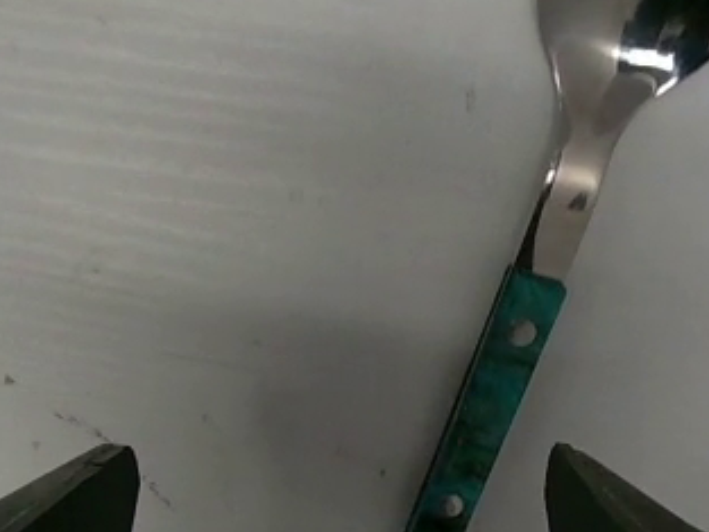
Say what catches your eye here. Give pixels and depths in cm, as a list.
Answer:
- teal-handled spoon [558,243]: 18.6 cm

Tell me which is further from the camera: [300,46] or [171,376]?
[171,376]

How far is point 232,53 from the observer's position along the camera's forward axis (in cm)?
17.9

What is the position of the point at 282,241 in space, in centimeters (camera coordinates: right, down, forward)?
(-1.5, -0.5, 19.1)

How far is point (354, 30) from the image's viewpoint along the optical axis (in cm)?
17.8

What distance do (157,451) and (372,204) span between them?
0.078 metres

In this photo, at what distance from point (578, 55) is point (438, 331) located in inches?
2.55

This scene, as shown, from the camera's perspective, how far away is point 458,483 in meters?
0.198

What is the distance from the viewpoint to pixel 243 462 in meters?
0.208

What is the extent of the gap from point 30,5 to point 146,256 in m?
0.053

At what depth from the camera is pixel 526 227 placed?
18.5cm

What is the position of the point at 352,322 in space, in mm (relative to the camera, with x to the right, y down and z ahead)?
(0, 13, 197)

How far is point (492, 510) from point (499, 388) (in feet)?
0.133

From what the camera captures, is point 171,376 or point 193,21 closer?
point 193,21

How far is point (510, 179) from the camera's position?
0.612 feet

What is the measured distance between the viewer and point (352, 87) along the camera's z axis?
0.594 feet

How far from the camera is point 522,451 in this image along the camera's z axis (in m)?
0.208
